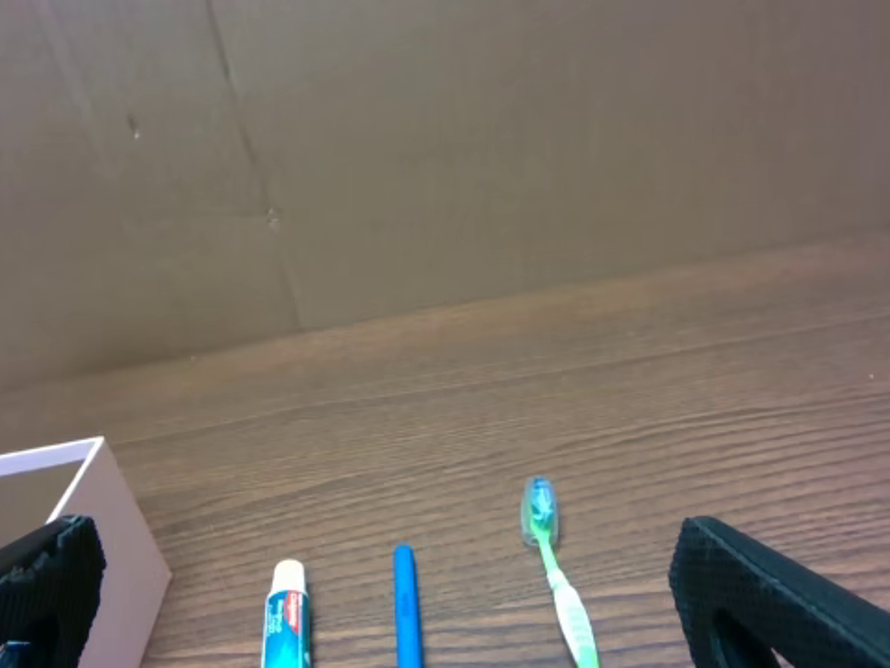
### left/right + up/down from the tool axis to the blue stick
In cm, please.
1.2 cm to the right / 17.3 cm down

### How far past the fingertips, in the pointing direction, is the green toothbrush? In cm, please.
18.4 cm

### Give the vertical distance between the gripper's pointing direction and the toothpaste tube in the hand-mounted camera view. In cm, please.
17.5 cm down

### How far ahead along the tool axis is the toothpaste tube from the TCP? In cm, please.
14.1 cm

### teleop check: sideways distance from claw to the green toothbrush? In cm, please.
8.5 cm to the right

### how far forward must the claw go to be level with the blue stick
In cm, please.
17.1 cm

### can u tell if the toothpaste tube is left or right of gripper
left

